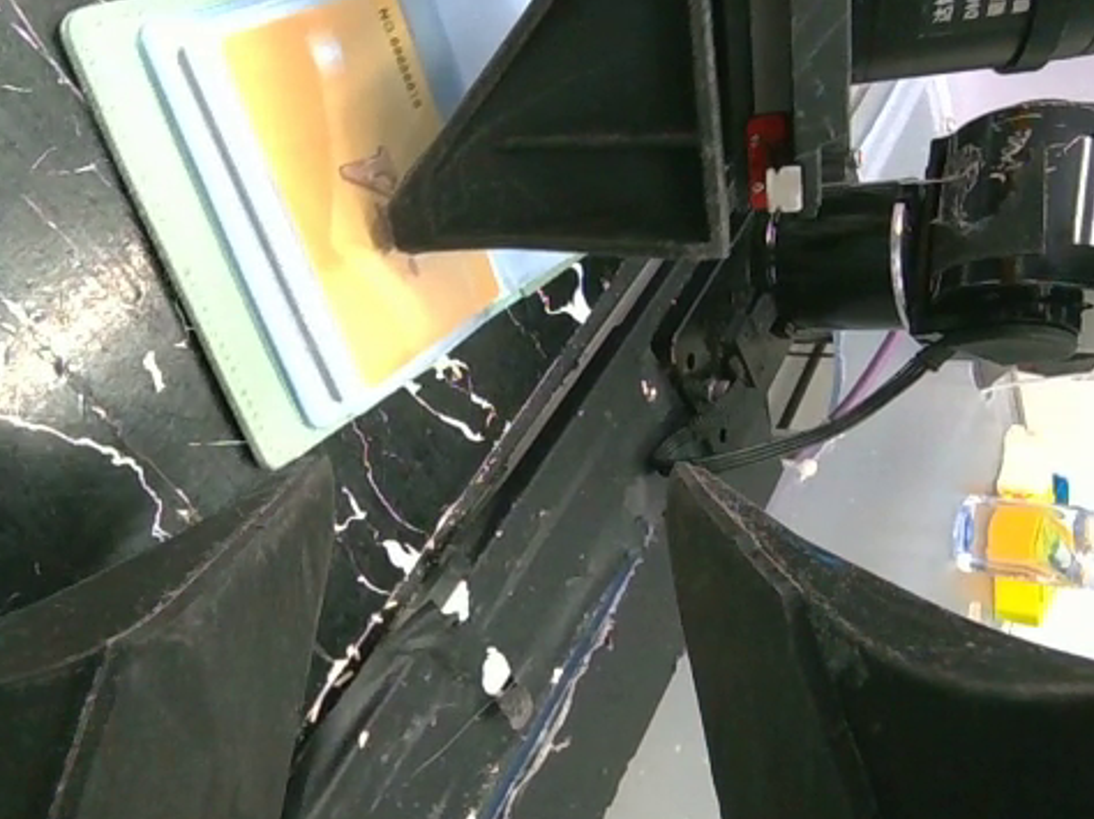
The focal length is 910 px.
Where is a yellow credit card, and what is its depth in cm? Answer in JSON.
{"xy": [328, 79], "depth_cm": 21.1}
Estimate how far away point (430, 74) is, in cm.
23.4
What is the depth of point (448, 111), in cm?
23.8
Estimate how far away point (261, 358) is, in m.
0.21
